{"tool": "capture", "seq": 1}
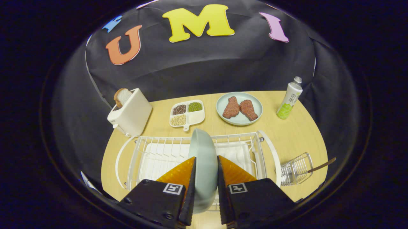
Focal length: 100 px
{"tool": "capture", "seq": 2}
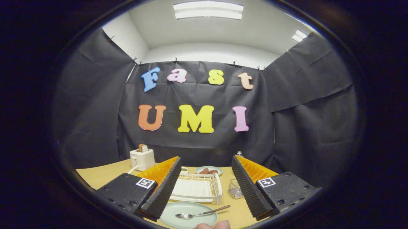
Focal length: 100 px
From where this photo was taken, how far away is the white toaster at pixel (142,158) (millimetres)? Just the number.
522
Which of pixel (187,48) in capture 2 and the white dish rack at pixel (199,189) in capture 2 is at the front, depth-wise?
white dish rack at pixel (199,189) in capture 2
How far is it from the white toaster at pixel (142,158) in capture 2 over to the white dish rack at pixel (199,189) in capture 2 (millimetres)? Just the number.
420
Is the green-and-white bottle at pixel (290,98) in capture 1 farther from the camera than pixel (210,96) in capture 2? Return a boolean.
False
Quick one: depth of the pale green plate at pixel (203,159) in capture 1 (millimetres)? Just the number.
109
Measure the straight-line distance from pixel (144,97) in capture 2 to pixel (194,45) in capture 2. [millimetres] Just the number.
1629
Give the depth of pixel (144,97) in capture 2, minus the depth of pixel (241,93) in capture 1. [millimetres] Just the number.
486
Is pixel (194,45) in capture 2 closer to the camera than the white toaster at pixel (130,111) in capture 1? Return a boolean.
False
